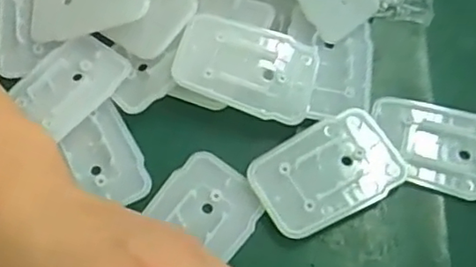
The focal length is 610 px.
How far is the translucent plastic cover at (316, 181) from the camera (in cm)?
28.3
